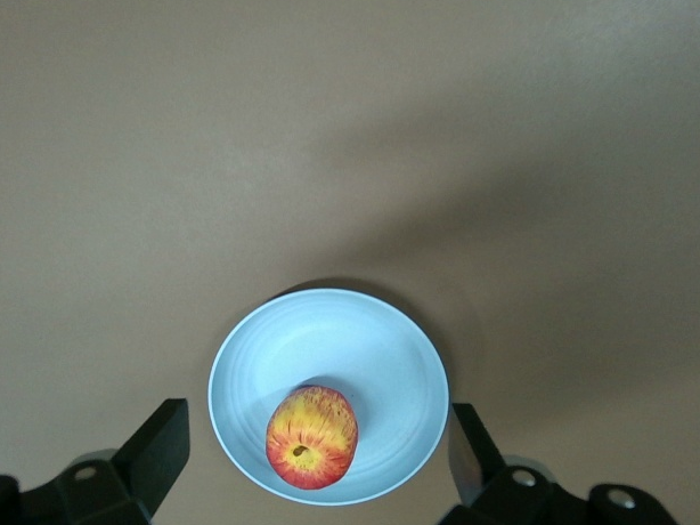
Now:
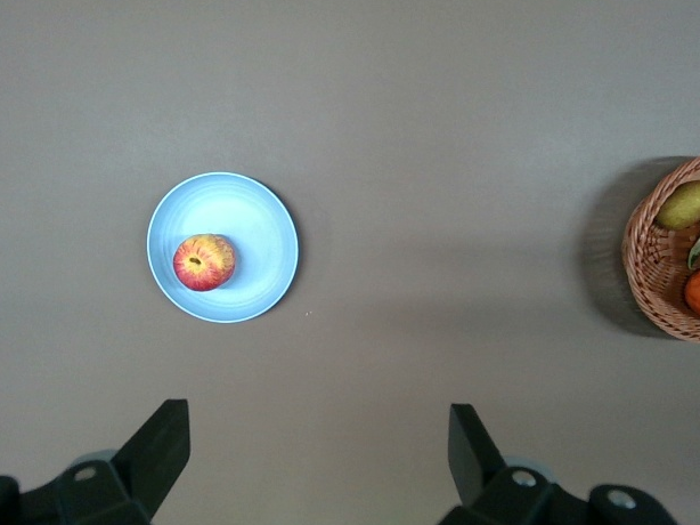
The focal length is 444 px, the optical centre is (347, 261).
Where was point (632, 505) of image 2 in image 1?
on the gripper
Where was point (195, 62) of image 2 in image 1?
[166, 146]
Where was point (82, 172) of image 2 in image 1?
[86, 370]
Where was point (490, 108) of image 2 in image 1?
[671, 0]
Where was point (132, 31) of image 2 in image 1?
[56, 142]
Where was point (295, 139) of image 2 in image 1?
[365, 195]
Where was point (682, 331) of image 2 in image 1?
out of view
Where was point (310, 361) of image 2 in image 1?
hidden
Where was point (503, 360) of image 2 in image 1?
out of view
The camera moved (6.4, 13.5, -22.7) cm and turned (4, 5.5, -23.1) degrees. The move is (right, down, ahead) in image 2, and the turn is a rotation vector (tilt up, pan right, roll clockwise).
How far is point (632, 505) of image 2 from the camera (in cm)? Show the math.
In image 1: it moves with the camera, so can't triangulate
Depth by eye: about 9.3 cm
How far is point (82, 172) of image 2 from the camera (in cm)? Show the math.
In image 1: (86, 370)
Lens distortion: small
Corrected for the turn = (86, 370) rotated by (-4, -5.5, 23.1) degrees = (-8, 281)
Shift in y = 281 - 172 = 109 px
Pixels from centre = 281 - 261 = 20 px
Depth = (focal length * move down - pixels from centre * move ahead) / shift = (444 * 13.5 - 20 * (-22.7)) / 109 = (5994 - (-454)) / 109 = 6448 / 109 = 59.2 cm
